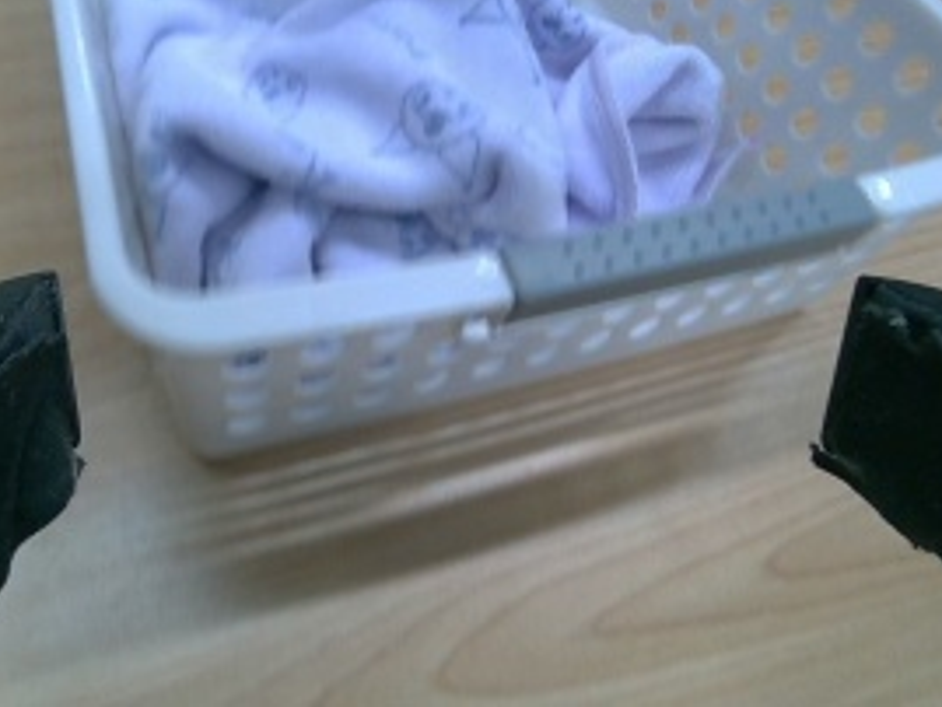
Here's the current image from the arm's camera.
To pick up the grey handle strip at (688,243), how wide is it across?
approximately 1.2 centimetres
Checking: how far is the cloth at (400,78) from my camera right now?
approximately 18.5 centimetres
Say the depth of the grey handle strip at (688,243).
approximately 13.2 centimetres
Any idea how far the grey handle strip at (688,243) is from the cloth at (400,78)?
approximately 8.3 centimetres
